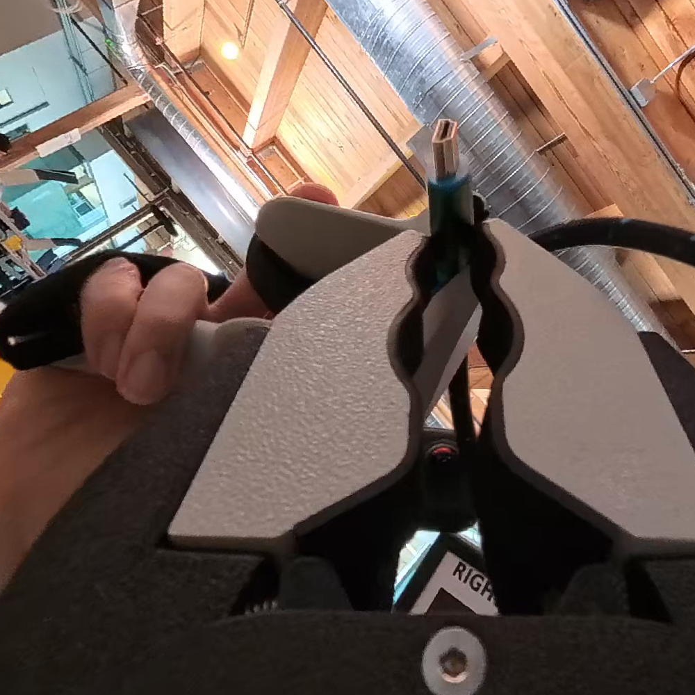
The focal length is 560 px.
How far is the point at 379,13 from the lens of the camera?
249.4 cm

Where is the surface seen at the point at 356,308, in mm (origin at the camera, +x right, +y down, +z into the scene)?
(3, -8, 101)

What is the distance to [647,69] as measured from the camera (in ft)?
7.814

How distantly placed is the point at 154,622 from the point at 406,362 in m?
0.055

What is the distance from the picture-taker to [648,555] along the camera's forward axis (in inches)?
2.38

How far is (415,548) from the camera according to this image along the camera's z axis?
1.981 meters

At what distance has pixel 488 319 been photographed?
0.102 m

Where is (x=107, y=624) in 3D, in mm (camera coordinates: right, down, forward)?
(-22, 26, 66)

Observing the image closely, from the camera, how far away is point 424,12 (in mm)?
2466

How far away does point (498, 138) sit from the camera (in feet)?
8.381

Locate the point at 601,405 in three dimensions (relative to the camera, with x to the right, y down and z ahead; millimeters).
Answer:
(37, 8, 76)

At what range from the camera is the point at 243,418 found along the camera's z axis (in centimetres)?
8.4

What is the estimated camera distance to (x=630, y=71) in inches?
93.45
